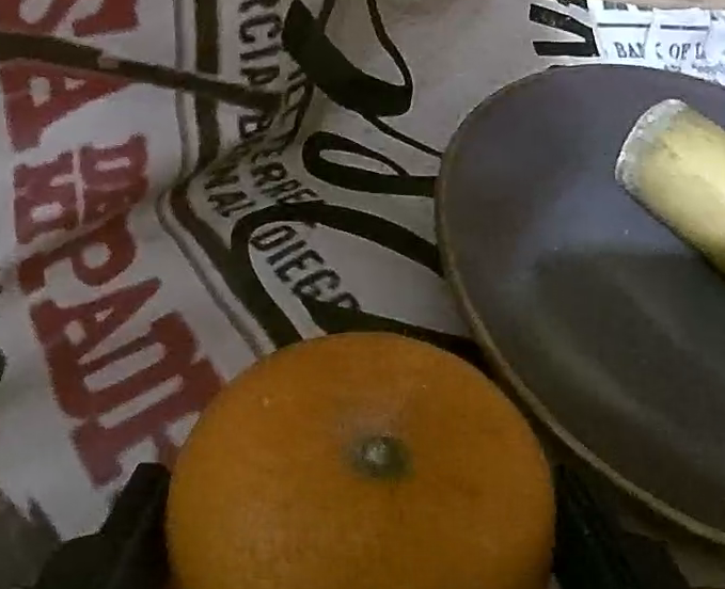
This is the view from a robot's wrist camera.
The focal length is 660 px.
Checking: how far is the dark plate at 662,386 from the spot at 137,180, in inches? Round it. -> 6 inches
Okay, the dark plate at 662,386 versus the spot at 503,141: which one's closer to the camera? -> the dark plate at 662,386
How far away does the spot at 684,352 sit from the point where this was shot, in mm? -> 159 millimetres
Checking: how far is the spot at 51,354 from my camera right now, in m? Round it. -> 0.16 metres
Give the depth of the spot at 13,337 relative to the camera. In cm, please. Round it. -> 16 centimetres
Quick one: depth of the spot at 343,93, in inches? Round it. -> 9 inches
